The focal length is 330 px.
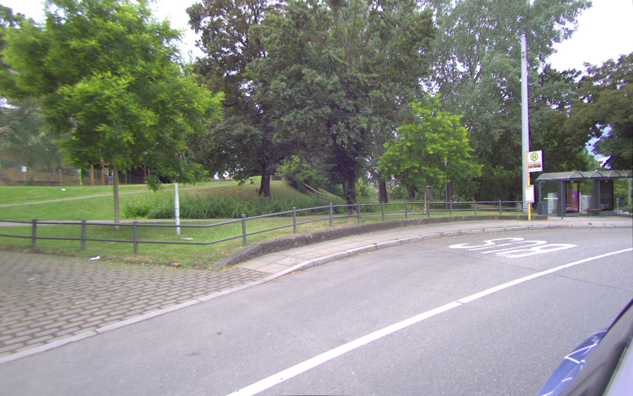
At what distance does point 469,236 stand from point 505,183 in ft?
148

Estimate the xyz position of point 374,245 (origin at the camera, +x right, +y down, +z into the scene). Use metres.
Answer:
(1.63, 1.27, 8.53)

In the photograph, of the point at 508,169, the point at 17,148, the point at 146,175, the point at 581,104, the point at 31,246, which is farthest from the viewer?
the point at 508,169

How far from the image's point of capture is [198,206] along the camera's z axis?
57.9 feet

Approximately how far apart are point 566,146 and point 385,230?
87.6 ft

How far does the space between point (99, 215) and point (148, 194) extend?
486cm

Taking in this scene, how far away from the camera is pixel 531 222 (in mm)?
14295

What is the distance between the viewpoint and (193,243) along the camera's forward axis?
7.99 metres

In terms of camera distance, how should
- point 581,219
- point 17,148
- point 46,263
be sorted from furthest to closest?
point 17,148, point 581,219, point 46,263

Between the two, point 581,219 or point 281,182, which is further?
point 281,182

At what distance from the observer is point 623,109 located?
64.2ft

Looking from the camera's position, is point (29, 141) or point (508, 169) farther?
point (508, 169)

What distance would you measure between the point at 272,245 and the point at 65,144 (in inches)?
345

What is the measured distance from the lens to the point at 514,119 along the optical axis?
27.1 m

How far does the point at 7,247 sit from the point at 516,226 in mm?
16613

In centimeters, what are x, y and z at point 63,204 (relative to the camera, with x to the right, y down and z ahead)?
(-1388, 54, 1827)

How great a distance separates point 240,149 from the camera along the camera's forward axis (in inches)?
934

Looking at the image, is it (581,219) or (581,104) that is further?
(581,104)

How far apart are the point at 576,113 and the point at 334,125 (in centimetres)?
2158

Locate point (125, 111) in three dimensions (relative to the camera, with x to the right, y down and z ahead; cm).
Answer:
(-502, -213, 880)

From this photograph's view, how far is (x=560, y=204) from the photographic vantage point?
20.7 meters

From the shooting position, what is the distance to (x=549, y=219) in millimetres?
16568

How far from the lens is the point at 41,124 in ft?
31.2
